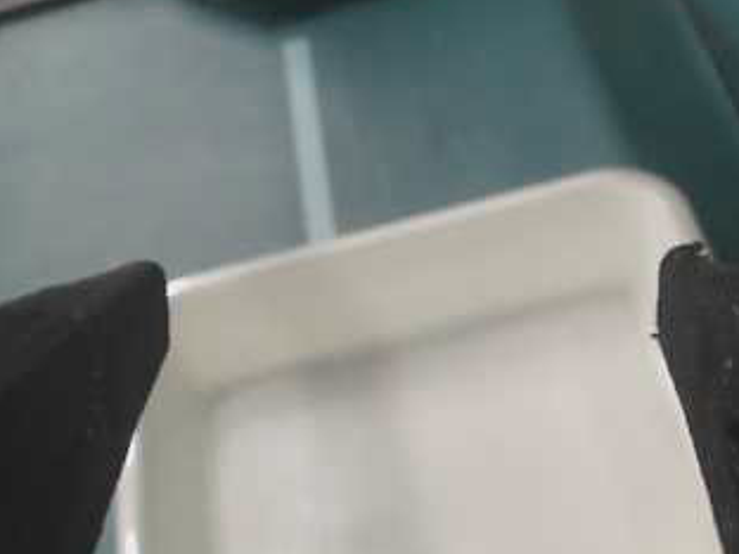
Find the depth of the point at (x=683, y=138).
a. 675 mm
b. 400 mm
a
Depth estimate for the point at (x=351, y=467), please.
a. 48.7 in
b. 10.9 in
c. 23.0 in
c
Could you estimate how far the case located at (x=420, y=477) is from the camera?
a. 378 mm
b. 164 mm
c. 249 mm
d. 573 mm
d
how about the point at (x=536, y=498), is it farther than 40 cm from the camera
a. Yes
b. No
a
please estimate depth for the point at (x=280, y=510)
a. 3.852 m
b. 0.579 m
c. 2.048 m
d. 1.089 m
b
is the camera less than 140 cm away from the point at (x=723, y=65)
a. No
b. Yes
b
